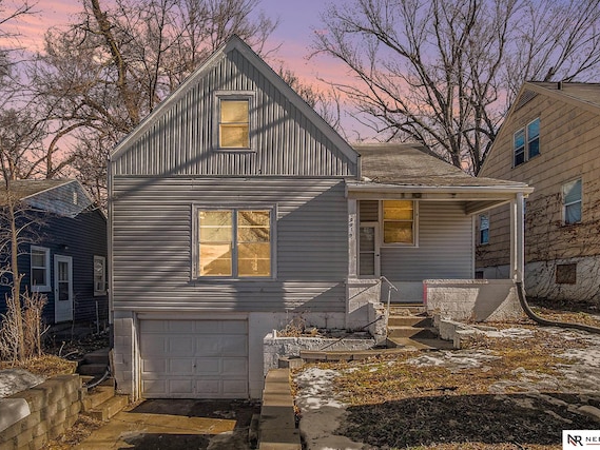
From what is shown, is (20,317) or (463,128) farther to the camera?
(463,128)

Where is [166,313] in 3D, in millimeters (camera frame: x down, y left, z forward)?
(2050, 3099, 9691)

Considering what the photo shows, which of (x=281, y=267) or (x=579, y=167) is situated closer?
(x=281, y=267)

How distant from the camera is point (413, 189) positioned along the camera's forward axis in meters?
9.57

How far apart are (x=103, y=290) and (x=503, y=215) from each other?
1509 cm

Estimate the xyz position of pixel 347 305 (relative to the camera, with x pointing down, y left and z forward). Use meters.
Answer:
(1.79, -1.06, 9.36)

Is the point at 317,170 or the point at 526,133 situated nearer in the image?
the point at 317,170

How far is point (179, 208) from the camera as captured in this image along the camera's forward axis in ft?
31.4

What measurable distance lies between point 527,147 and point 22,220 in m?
16.2

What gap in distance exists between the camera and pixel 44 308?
12.2m

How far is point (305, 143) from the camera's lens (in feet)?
31.9

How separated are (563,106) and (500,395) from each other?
35.9 ft

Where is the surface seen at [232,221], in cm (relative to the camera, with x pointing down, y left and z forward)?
(-7, 156, 967)

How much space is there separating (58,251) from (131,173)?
211 inches

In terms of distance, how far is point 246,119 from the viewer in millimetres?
9809

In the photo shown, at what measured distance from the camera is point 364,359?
749 centimetres

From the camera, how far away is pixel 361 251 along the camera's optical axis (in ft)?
37.4

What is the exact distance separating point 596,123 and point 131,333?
13.0m

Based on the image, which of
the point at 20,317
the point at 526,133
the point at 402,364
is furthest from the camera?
the point at 526,133

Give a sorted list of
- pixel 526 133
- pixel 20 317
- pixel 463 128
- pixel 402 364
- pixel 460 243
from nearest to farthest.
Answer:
pixel 402 364
pixel 20 317
pixel 460 243
pixel 526 133
pixel 463 128

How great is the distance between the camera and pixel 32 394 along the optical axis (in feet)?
23.5

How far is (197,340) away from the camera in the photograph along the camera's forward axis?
9.77m

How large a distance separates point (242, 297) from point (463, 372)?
16.6 feet
